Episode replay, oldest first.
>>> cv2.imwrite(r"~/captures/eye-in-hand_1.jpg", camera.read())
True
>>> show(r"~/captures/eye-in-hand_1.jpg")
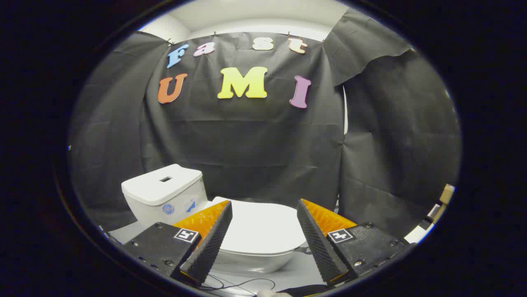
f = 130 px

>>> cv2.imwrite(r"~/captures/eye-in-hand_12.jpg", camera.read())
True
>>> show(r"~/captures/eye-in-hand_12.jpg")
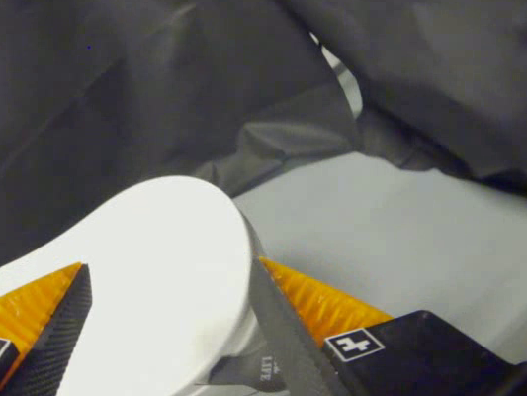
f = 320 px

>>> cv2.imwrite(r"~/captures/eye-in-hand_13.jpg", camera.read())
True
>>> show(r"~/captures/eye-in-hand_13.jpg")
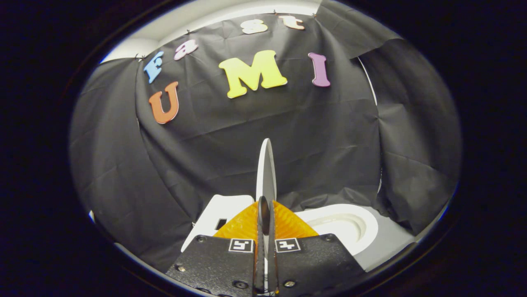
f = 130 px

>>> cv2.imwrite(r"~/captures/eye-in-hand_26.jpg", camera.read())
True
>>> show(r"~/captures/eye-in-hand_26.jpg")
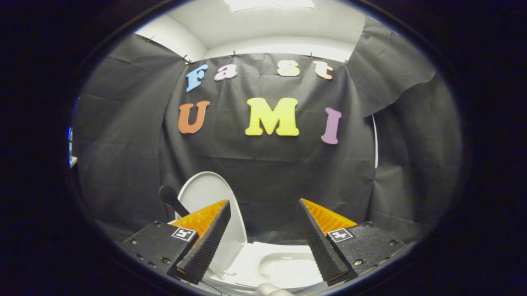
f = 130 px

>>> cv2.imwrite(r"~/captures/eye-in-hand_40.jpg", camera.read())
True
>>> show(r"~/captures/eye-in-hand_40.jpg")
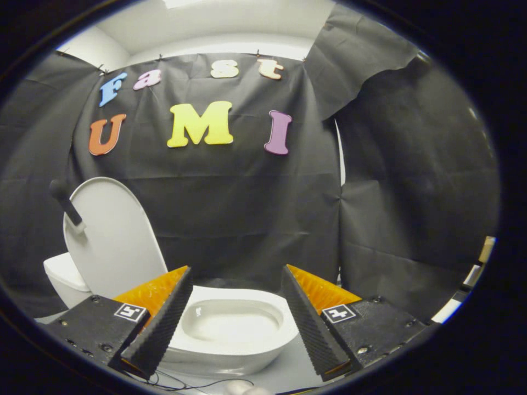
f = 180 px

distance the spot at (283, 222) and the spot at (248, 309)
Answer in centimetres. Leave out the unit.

67.1

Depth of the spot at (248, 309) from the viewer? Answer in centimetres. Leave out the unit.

49.7

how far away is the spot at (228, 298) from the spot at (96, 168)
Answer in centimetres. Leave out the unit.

115.6

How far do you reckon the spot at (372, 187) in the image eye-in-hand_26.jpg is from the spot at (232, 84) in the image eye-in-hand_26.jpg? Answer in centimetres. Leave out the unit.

153.1

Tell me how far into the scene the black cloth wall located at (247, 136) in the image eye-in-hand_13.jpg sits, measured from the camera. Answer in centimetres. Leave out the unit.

88.1

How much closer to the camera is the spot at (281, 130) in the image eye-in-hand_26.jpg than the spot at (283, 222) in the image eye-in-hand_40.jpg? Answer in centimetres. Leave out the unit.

16.8

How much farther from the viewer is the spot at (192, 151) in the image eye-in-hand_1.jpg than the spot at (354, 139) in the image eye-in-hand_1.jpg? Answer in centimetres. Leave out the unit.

13.6

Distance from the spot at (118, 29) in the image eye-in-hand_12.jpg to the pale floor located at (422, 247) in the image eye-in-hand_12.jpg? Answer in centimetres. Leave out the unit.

96.4

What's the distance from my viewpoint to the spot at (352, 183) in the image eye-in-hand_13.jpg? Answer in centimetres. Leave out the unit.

100.0

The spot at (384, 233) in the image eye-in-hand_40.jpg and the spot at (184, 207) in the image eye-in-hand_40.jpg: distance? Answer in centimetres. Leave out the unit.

109.3

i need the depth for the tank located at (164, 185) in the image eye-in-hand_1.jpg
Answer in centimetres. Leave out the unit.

35.5

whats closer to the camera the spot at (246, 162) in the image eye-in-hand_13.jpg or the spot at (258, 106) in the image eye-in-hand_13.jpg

spot at (258, 106) in the image eye-in-hand_13.jpg

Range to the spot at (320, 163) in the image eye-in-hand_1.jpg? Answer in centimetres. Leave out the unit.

103.4

